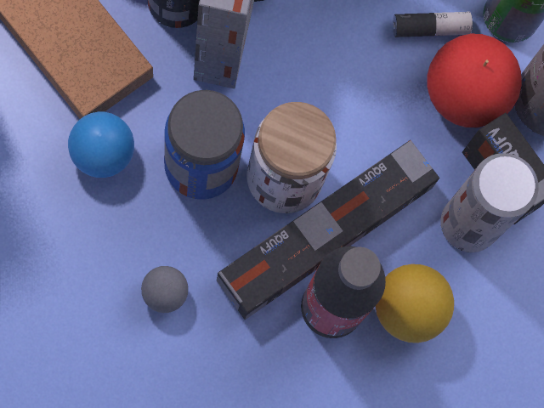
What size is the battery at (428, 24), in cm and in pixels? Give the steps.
Actual size ≈ 7.3 cm
Endpoints: (392, 25), (471, 23)
Size in the image = sqrt((471 - 392)^2 + (25 - 23)^2) = 79 px
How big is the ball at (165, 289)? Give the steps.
Actual size ≈ 3.9 cm
Endpoints: (141, 289), (188, 289)
Size in the image = 188 - 141 = 47 px
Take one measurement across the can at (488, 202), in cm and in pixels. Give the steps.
Actual size ≈ 5.1 cm
Endpoints: (466, 180), (511, 225)
Size in the image = sqrt((511 - 466)^2 + (225 - 180)^2) = 64 px
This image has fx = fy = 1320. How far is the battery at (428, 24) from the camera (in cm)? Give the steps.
Distance from the camera = focal length * actual size / size in the image = 1320 * 7.3 / 79 = 122.0 cm
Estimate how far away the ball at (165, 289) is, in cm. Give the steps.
Distance from the camera = focal length * actual size / size in the image = 1320 * 3.9 / 47 = 109.5 cm
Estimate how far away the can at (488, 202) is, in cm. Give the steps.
Distance from the camera = focal length * actual size / size in the image = 1320 * 5.1 / 64 = 105.2 cm
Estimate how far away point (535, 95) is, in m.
1.148
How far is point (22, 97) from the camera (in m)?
1.173
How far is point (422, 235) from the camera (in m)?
1.171
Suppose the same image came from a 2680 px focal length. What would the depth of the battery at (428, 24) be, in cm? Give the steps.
Distance from the camera = focal length * actual size / size in the image = 2680 * 7.3 / 79 = 247.6 cm
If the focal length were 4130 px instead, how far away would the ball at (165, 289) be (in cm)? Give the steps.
Distance from the camera = focal length * actual size / size in the image = 4130 * 3.9 / 47 = 342.7 cm
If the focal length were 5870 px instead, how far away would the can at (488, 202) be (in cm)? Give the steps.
Distance from the camera = focal length * actual size / size in the image = 5870 * 5.1 / 64 = 467.8 cm
